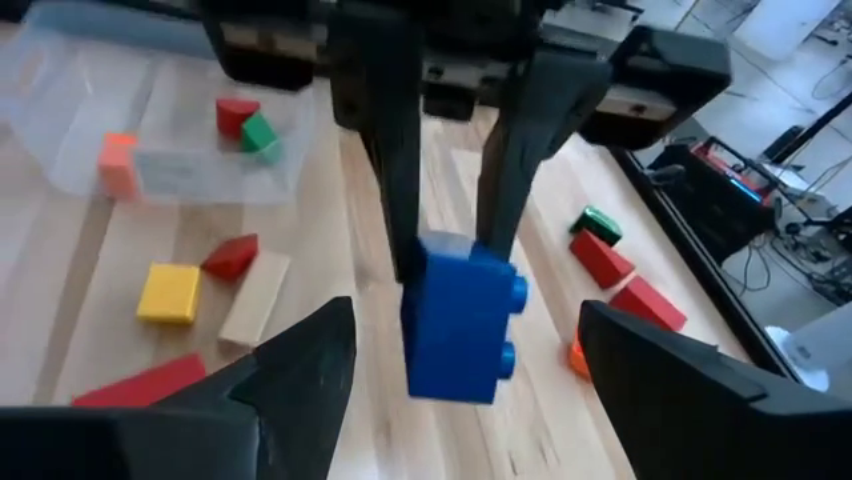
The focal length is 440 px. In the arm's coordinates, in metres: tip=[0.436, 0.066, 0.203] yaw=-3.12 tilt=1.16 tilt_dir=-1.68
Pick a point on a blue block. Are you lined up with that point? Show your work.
Blue block: pixel (466, 294)
Spot straight below the gripper: (474, 315)
Error right in the image: about -0.006 m
Error up in the image: about -0.002 m
Image right, in the arm's axes = (cos(yaw), sin(yaw)) = (cos(-3.12), sin(-3.12)) = (-1.000, -0.022)
Image up, in the arm's axes = (-sin(yaw), cos(yaw)) = (0.022, -1.000)
Move = error right * image right + error up * image up = -0.006 * (-1.000, -0.022) + (-0.002) * (0.022, -1.000) = (0.006, 0.002) m
Goal = tip + move = (0.436, 0.066) + (0.006, 0.002) = (0.442, 0.068) m
Length of the move = sqrt(0.006^2 + 0.002^2) = 0.006 m
Lined up (within 0.02 m)? 0.006 < 0.02, so yes
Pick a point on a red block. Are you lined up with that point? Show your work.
Red block: pixel (143, 388)
Spot straight below the gripper: (474, 315)
Error right in the image: about -0.121 m
Error up in the image: about 0.043 m, after correcting for the viewing angle (in raw pixels, the point is below the landing spot)
Image right, in the arm's axes = (cos(yaw), sin(yaw)) = (cos(-3.12), sin(-3.12)) = (-1.000, -0.022)
Image up, in the arm's axes = (-sin(yaw), cos(yaw)) = (0.022, -1.000)
Move = error right * image right + error up * image up = -0.121 * (-1.000, -0.022) + 0.043 * (0.022, -1.000) = (0.122, -0.040) m
Goal = tip + move = (0.436, 0.066) + (0.122, -0.040) = (0.558, 0.026) m
Length of the move = sqrt(0.122^2 + (-0.040)^2) = 0.128 m
Lined up (within 0.02 m)? 0.128 >= 0.02, so no
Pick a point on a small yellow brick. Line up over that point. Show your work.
Small yellow brick: pixel (169, 294)
Spot straight below the gripper: (474, 315)
Error right in the image: about -0.134 m
Error up in the image: about 0.107 m
Image right, in the arm's axes = (cos(yaw), sin(yaw)) = (cos(-3.12), sin(-3.12)) = (-1.000, -0.022)
Image up, in the arm's axes = (-sin(yaw), cos(yaw)) = (0.022, -1.000)
Move = error right * image right + error up * image up = -0.134 * (-1.000, -0.022) + 0.107 * (0.022, -1.000) = (0.136, -0.104) m
Goal = tip + move = (0.436, 0.066) + (0.136, -0.104) = (0.572, -0.038) m
Length of the move = sqrt(0.136^2 + (-0.104)^2) = 0.171 m
Lined up already (within 0.02 m)? 0.171 >= 0.02, so no
